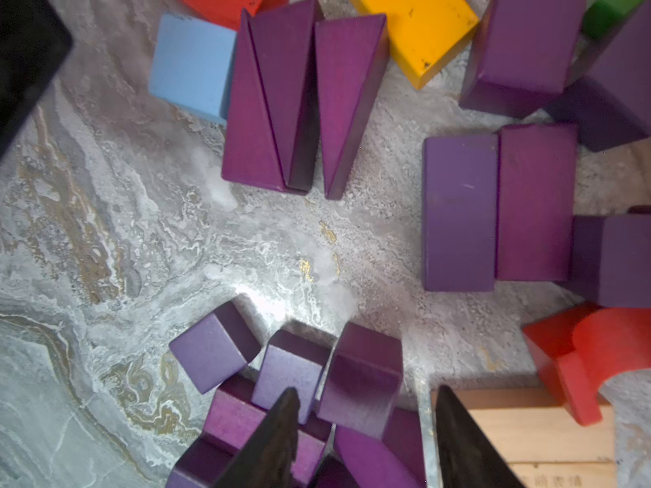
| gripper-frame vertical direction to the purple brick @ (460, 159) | up |
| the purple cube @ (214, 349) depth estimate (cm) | 13.4 |
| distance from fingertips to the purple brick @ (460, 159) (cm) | 9.3 |
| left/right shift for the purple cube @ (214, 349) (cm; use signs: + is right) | -7.2 |
